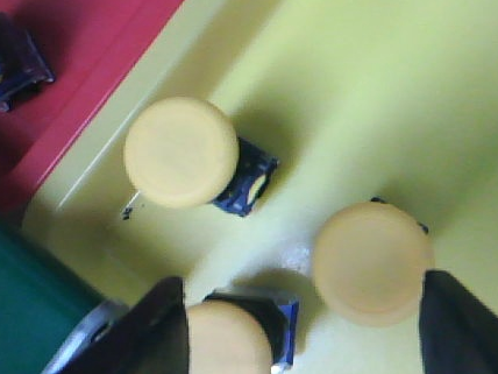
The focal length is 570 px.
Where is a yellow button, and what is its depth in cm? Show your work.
Pixel: (180, 145)
Edge pixels: (125, 152), (237, 152)
Apparent size = 237 - 125 = 112 px
Physical size ~ 3.7 cm
Distance from the camera = focal length * physical size / apparent size = 570 * 3.7 / 112 = 18.8 cm
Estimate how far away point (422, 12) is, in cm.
25.8
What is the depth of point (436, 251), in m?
0.246
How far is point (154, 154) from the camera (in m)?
0.186
